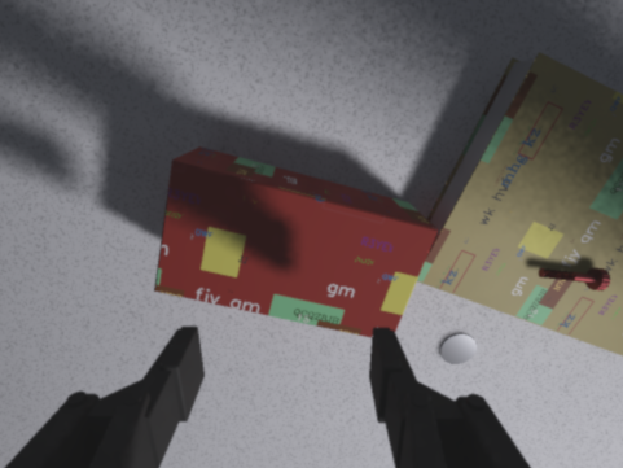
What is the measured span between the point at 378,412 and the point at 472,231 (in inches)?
4.48

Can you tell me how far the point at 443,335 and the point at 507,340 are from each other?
0.043 metres

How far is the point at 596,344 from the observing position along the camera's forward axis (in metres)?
0.221

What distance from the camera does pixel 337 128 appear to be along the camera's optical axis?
0.197 metres

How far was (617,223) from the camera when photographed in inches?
7.71

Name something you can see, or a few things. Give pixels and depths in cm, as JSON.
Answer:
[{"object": "box", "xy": [288, 244], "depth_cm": 16.6}, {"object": "bolt", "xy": [591, 276], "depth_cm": 19.7}, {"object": "coin", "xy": [457, 348], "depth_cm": 24.4}, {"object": "book", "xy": [582, 211], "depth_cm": 19.3}]

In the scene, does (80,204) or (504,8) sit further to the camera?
(80,204)

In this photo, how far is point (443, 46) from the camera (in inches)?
7.34

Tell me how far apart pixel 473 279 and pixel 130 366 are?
21.9 cm

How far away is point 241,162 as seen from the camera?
187 millimetres

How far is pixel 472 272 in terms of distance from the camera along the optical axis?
0.202m

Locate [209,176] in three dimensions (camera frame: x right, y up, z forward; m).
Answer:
(-0.042, 0.023, 0.155)

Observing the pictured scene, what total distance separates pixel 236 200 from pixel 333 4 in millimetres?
104

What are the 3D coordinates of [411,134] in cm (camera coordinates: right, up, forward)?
(5.2, 5.2, 20.0)

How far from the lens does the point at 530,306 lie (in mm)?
211

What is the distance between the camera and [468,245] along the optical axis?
197 millimetres
